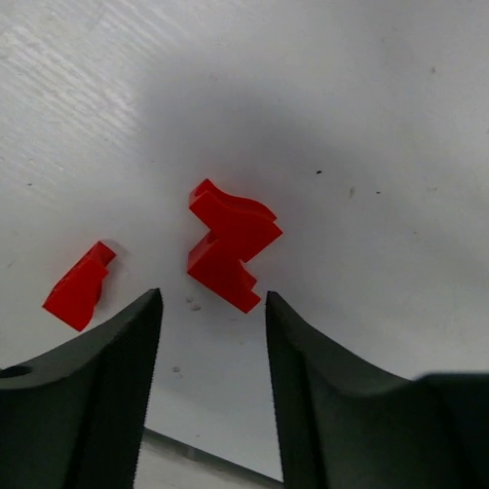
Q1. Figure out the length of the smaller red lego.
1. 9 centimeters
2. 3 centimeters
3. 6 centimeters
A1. 2

